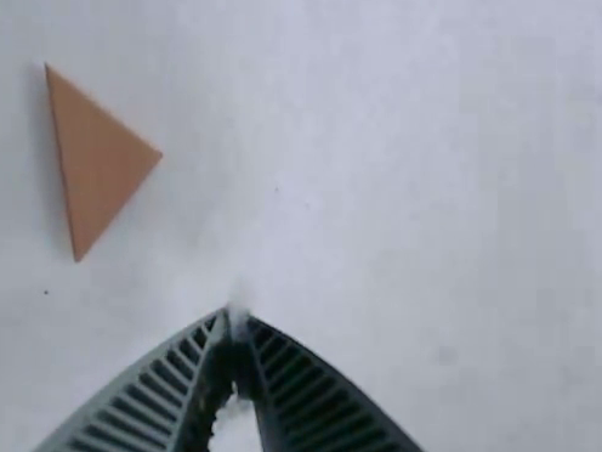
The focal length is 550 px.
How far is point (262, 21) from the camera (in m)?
0.143
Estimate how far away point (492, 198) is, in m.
0.155
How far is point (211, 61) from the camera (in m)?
0.142
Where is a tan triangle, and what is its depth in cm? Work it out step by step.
Pixel: (107, 162)
Edge pixels: (61, 163), (154, 149)
Apparent size = √((154 - 61)² + (163 - 149)²) = 94 px
Real size ≈ 2.2 cm
Depth = focal length · real size / apparent size = 550 · 2.2 / 94 = 12.9 cm
